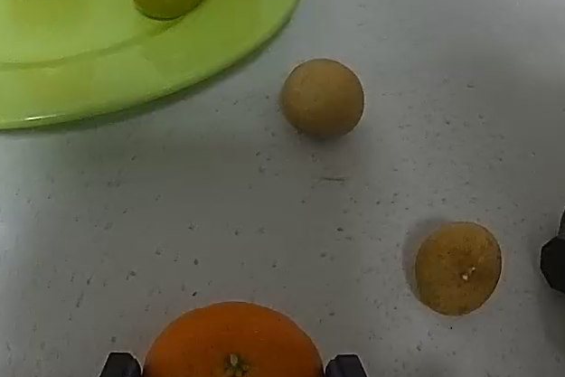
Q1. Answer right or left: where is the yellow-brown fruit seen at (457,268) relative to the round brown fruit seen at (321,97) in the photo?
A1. right

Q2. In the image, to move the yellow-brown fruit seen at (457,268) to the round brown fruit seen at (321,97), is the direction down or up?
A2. up

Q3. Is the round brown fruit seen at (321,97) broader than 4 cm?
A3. nope

